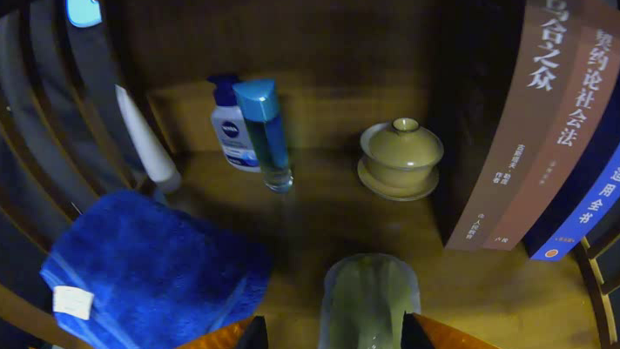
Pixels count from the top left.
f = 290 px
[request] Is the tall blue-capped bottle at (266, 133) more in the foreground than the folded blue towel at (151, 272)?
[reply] No
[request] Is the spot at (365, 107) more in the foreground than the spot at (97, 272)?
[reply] No
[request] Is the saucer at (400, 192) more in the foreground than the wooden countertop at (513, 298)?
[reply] No
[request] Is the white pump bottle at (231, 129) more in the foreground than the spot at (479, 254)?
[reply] No
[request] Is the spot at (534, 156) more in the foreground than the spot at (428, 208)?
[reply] Yes
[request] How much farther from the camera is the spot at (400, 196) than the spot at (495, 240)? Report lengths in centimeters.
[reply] 6.3 cm
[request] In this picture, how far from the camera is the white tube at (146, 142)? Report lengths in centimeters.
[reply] 28.1 cm
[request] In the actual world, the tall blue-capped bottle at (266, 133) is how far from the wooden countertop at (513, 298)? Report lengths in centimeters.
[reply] 27.6 cm
